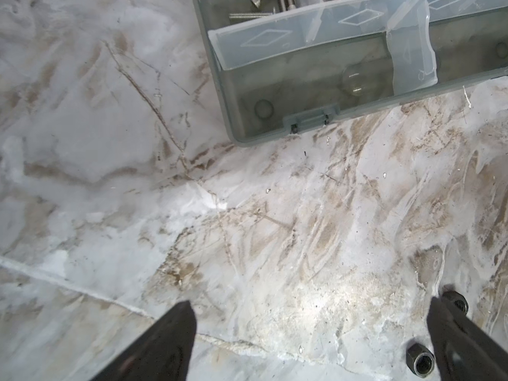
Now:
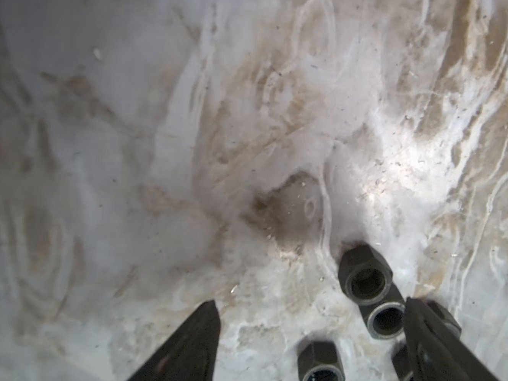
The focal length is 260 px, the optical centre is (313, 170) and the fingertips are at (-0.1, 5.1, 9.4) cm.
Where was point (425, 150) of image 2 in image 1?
[485, 253]
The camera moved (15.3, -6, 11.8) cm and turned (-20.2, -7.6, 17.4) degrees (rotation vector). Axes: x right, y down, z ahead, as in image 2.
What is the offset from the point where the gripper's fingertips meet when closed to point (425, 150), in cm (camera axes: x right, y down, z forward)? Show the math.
Same point in image 1: (485, 253)
Lens distortion: small
Corrected for the turn = (485, 253) rotated by (20.2, 7.6, -17.4) degrees = (541, 98)
Parallax in x = 541 - 425 = 116 px
Pixels from centre = 541 - 313 = 228 px
Depth = (focal length * move right - pixels from centre * move ahead) / parallax = (260 * 15.3 - 228 * 11.8) / 116 = (3978 - 2690.4) / 116 = 1287.6 / 116 = 11.1 cm
Right of the camera = (x - centre x) * depth / focal length = (425 - 313) * 11.1 / 260 = 4.8 cm
Down from the camera = (y - centre y) * depth / focal length = (150 - 170) * 11.1 / 260 = -0.9 cm
Offset = (right, down, depth) - fingertips = (4.8, -0.9, 11.1) - (-0.1, 5.1, 9.4) = (4.9, -6.0, 1.7) cm
Between the fingers? no
